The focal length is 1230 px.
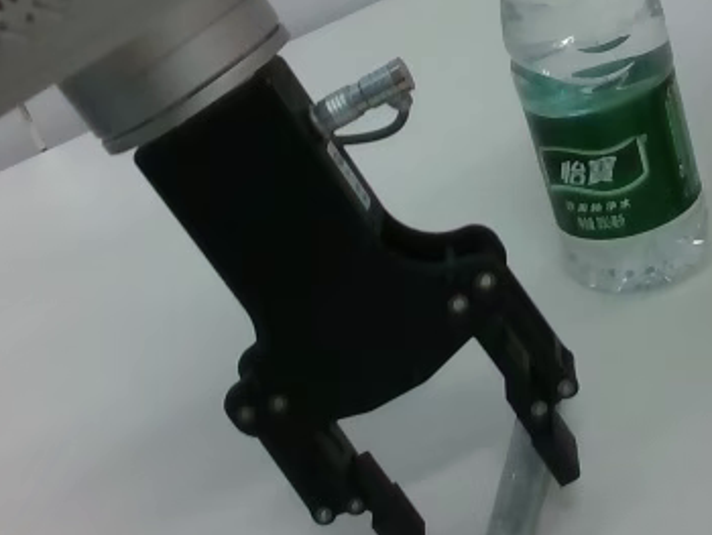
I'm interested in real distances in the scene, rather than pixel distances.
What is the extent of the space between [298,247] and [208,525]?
0.16m

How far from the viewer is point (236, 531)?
435 mm

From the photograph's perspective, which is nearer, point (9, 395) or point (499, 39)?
point (9, 395)

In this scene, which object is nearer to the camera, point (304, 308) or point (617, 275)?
point (304, 308)

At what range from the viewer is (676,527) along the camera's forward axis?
36.2 centimetres

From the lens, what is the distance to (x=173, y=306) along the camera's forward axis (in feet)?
1.98

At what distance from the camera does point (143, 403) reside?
1.751 ft

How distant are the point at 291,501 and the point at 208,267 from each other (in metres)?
0.21

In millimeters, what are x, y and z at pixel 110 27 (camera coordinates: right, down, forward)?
(-49, -49, 258)

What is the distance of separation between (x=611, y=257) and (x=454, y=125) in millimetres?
236

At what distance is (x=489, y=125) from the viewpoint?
66.9 cm

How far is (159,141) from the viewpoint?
0.988 ft

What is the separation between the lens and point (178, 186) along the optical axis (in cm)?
30.9

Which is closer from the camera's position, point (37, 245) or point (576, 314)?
point (576, 314)

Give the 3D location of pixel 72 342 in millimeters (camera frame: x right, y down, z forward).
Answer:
(-133, 36, 605)

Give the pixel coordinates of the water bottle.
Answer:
(603, 70)

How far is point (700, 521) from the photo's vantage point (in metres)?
0.36
